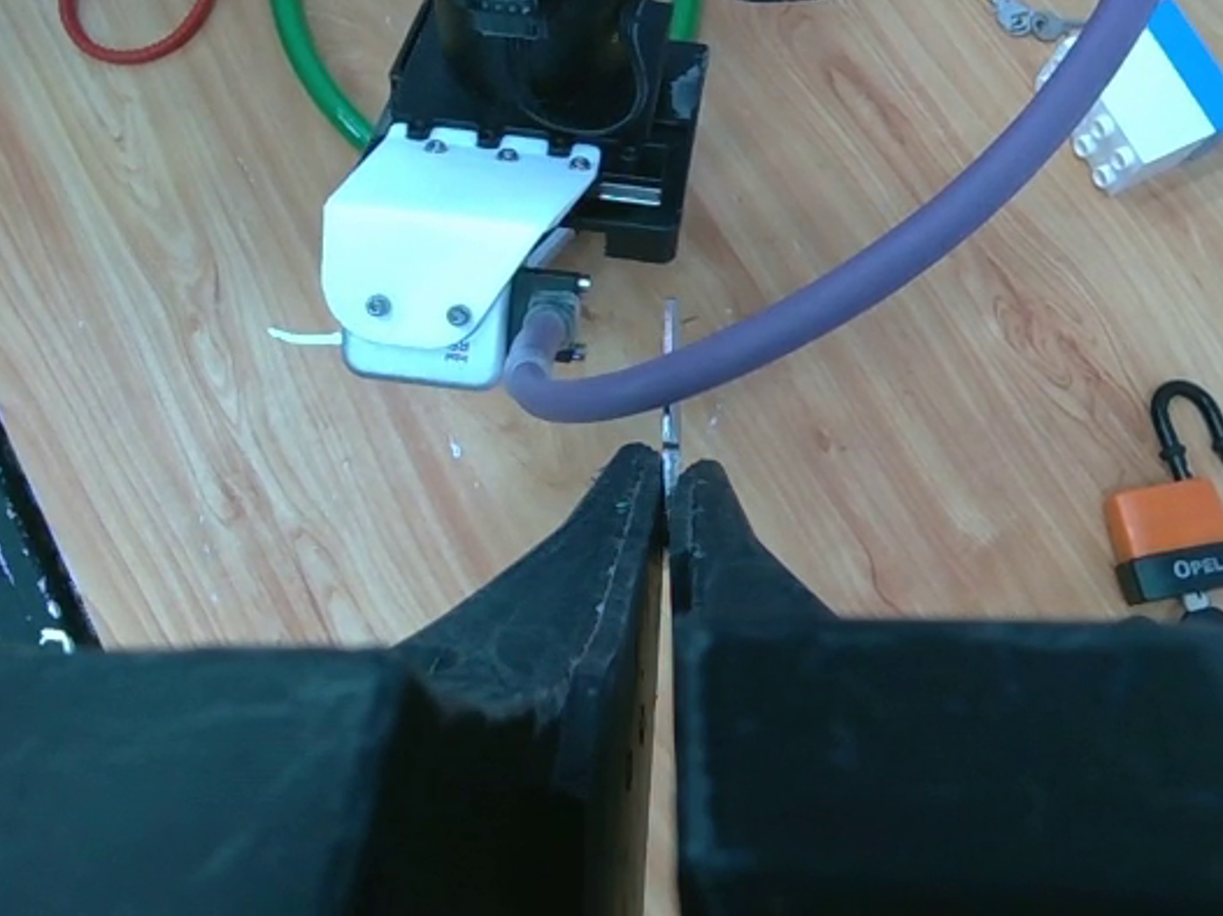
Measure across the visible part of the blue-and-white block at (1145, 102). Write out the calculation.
True span: about 7.0 cm
Opposite edges: (1075, 152), (1212, 55)
Span in the image = sqrt((1212 - 1075)^2 + (152 - 55)^2) = 168 px
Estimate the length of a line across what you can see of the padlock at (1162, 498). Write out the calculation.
True span: about 4.4 cm
Opposite edges: (1106, 503), (1218, 494)
Span in the image = sqrt((1218 - 1106)^2 + (503 - 494)^2) = 112 px
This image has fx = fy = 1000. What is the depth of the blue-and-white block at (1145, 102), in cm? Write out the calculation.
Depth = focal length * true span / span in the image = 1000 * 7.0 / 168 = 41.7 cm
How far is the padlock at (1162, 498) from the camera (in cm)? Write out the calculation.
Depth = focal length * true span / span in the image = 1000 * 4.4 / 112 = 39.3 cm
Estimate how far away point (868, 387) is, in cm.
40.1
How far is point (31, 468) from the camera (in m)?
0.36
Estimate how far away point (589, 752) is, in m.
0.06
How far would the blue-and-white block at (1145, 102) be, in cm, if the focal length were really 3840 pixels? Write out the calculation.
Depth = focal length * true span / span in the image = 3840 * 7.0 / 168 = 160.0 cm
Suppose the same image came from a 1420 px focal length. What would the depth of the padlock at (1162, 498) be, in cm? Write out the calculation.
Depth = focal length * true span / span in the image = 1420 * 4.4 / 112 = 55.8 cm
